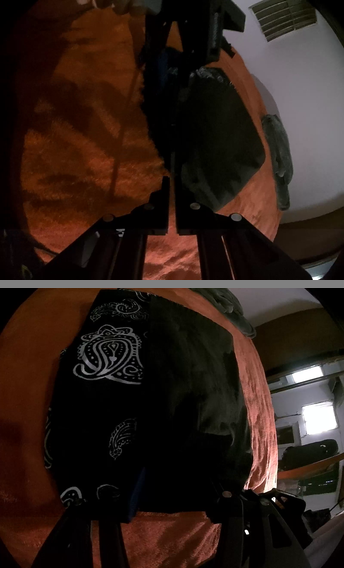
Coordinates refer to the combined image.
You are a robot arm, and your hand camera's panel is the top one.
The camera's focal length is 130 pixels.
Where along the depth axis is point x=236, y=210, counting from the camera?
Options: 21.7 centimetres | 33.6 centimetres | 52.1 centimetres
21.7 centimetres
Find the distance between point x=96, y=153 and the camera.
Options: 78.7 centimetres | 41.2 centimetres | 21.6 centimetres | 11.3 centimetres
11.3 centimetres
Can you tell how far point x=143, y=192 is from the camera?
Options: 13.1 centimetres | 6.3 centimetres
13.1 centimetres
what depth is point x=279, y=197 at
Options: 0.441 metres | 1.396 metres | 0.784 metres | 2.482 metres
0.441 metres
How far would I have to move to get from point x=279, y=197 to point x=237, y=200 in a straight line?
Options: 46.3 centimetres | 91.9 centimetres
46.3 centimetres
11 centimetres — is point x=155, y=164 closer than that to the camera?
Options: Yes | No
No
